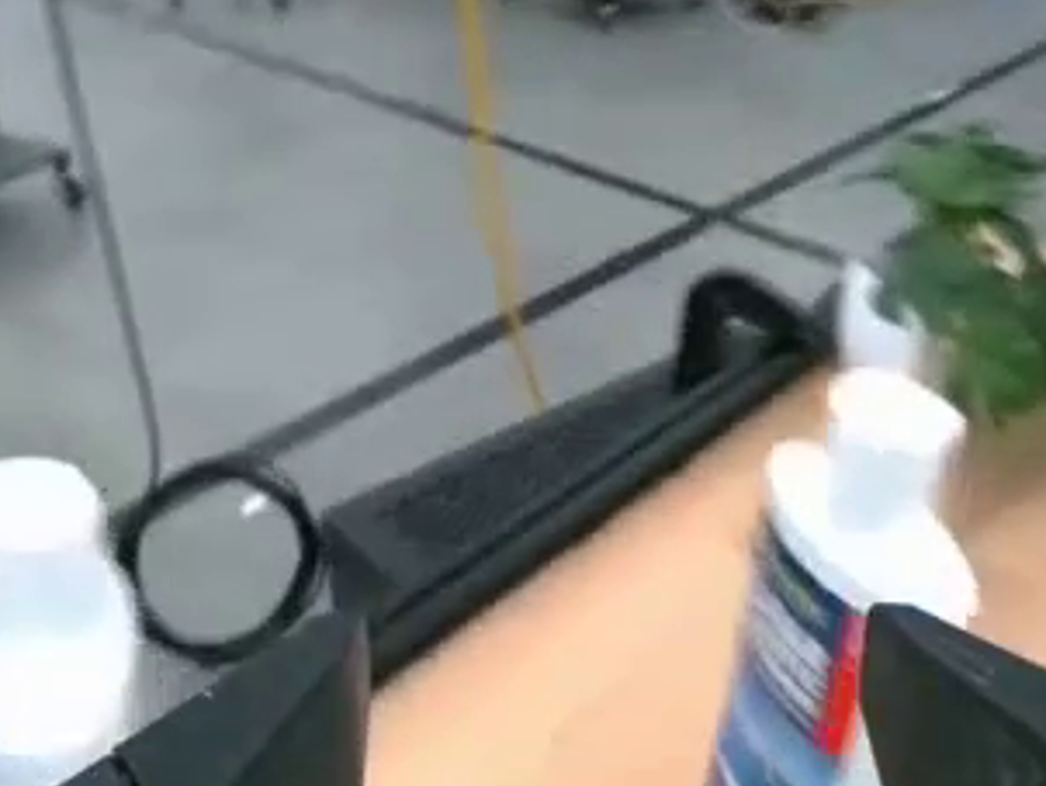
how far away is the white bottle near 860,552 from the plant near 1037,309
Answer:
29.1 centimeters
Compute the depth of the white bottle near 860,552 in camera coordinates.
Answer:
25.2 centimeters
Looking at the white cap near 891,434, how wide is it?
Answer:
2.6 centimeters
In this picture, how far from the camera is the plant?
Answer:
48.6 centimeters
